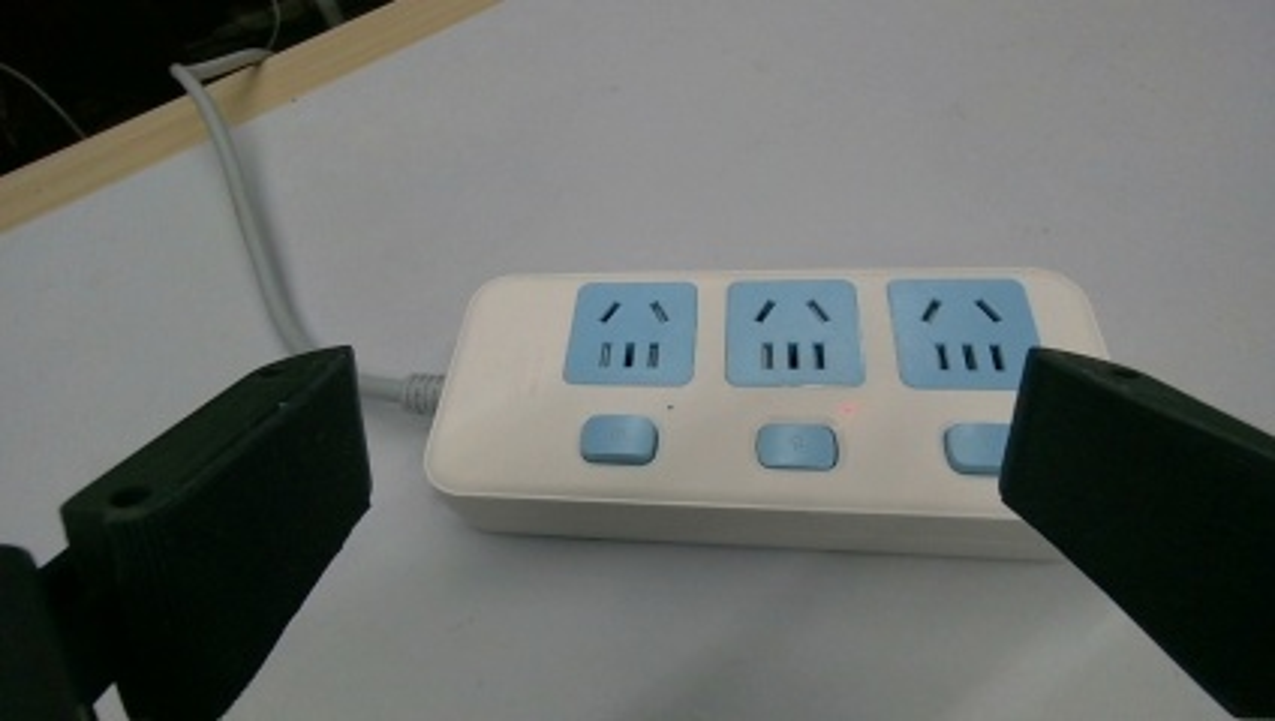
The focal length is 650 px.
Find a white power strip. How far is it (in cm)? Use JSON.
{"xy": [759, 413], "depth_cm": 15.7}
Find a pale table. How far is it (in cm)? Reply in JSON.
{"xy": [903, 136], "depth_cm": 24.5}
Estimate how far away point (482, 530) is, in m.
0.178
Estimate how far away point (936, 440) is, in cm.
14.7
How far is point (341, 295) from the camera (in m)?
0.241
